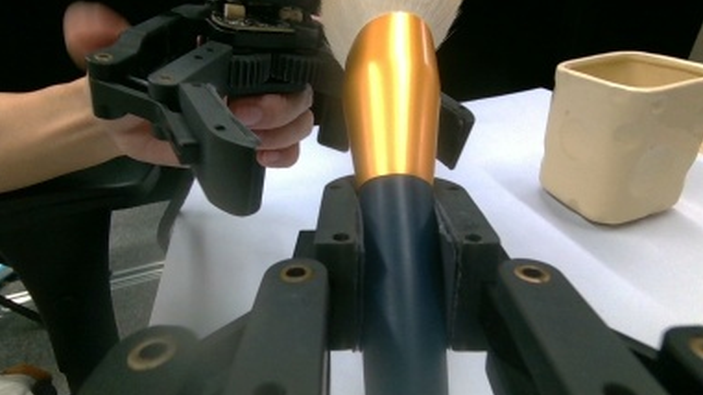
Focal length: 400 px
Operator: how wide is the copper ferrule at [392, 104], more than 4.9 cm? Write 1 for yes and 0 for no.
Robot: 0
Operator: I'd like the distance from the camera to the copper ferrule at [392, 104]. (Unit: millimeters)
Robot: around 89 mm
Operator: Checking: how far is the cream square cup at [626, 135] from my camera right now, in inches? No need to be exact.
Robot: around 10 in
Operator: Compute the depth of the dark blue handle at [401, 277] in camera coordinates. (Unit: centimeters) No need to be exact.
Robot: around 8 cm
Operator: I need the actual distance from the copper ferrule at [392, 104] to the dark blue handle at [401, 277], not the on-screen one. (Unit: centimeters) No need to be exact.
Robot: around 4 cm
